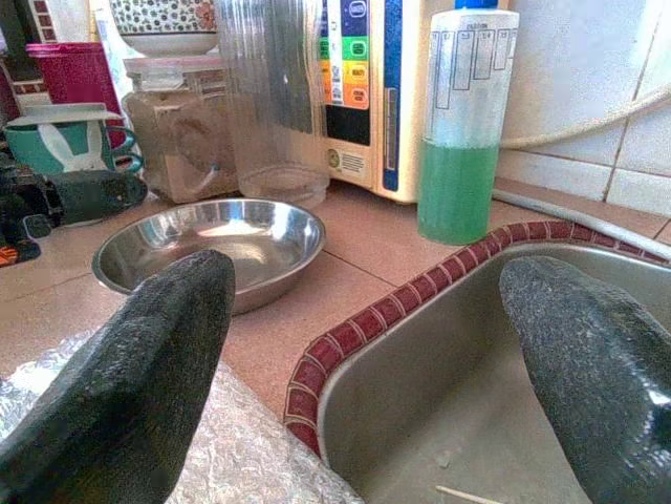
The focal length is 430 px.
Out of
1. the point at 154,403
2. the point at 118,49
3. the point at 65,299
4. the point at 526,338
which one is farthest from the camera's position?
the point at 118,49

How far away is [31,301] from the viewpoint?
1.004 feet

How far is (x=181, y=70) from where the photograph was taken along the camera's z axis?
38.8cm

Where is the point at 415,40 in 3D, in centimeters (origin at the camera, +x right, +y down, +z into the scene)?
(6.2, -15.9, 32.3)

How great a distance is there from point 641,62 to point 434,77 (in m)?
0.209

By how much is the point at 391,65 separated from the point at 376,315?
20.5 centimetres

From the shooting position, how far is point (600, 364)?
6.7cm

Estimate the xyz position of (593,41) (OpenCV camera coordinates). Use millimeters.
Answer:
(241, -192, 392)

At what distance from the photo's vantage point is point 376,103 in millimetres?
371

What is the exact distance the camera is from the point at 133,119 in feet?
1.389

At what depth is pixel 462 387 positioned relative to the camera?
387 millimetres

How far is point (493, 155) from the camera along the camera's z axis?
1.076 ft

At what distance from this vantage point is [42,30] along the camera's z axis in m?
0.694

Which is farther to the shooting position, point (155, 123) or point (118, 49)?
point (118, 49)

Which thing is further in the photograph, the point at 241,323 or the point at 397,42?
the point at 397,42

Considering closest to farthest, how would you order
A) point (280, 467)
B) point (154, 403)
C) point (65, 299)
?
1. point (154, 403)
2. point (280, 467)
3. point (65, 299)

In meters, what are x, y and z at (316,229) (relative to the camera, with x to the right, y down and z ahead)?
(-0.015, -0.014, 0.337)

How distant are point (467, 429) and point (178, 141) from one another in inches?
14.75

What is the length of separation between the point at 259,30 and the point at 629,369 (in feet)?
1.269

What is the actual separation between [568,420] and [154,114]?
41.2 centimetres

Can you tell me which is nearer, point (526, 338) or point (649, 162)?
point (526, 338)

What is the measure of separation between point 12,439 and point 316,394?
187 mm

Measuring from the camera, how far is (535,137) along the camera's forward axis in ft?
1.477
